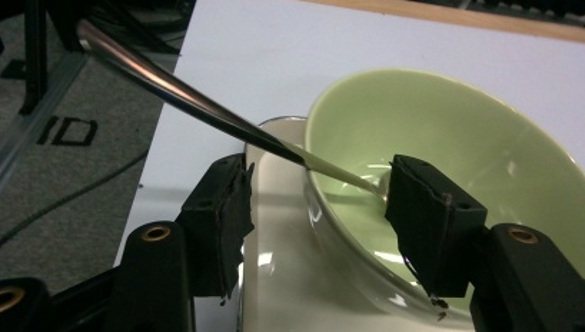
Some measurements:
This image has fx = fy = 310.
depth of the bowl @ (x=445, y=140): 6.8 inches
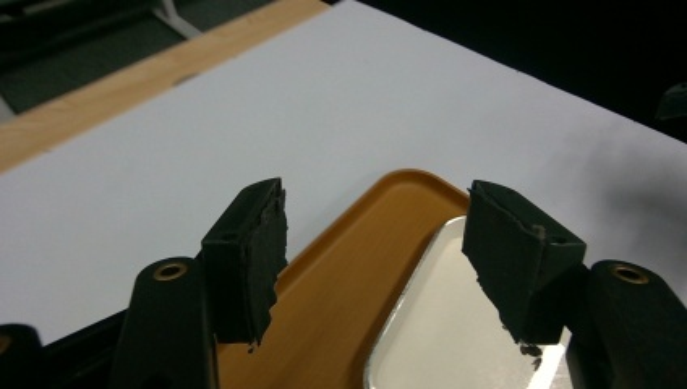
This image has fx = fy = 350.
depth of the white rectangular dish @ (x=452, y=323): 8.8 inches
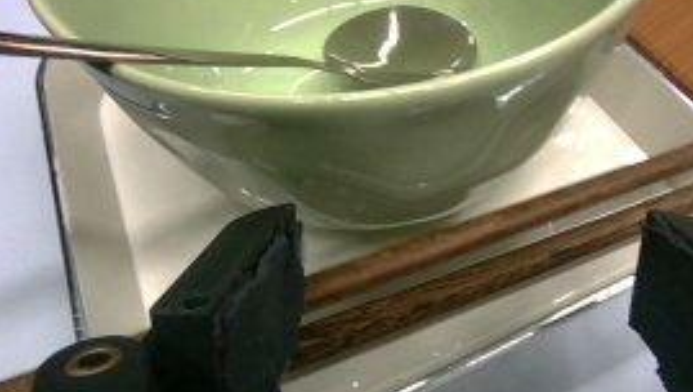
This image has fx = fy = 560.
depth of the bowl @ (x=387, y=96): 3.0 inches
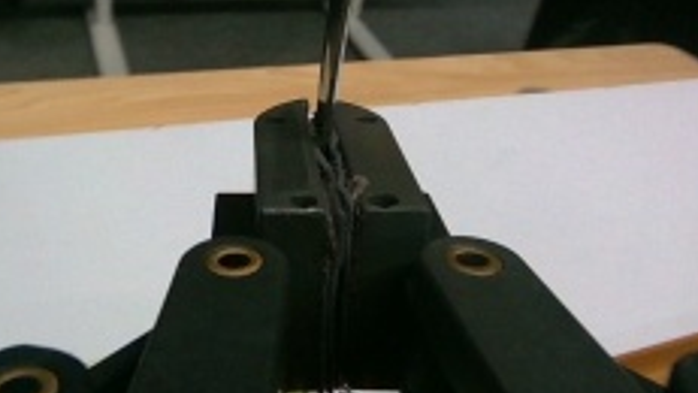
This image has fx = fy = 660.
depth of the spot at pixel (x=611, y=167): 19.6 inches
